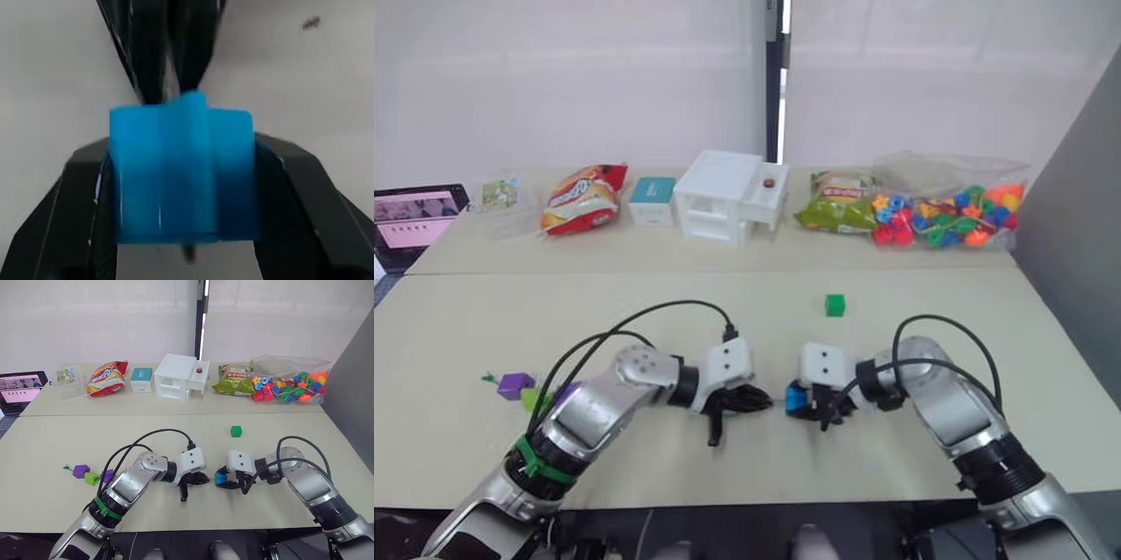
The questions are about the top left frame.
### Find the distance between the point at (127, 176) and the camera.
8.0 centimeters

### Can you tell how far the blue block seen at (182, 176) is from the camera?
7.8 centimeters

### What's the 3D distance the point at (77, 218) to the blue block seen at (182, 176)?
2.3 centimeters

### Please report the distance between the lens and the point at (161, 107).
8.5 centimeters

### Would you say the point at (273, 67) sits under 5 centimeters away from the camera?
no

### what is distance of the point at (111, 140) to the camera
8.3 centimeters

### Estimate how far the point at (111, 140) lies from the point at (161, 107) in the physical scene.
1.3 centimeters

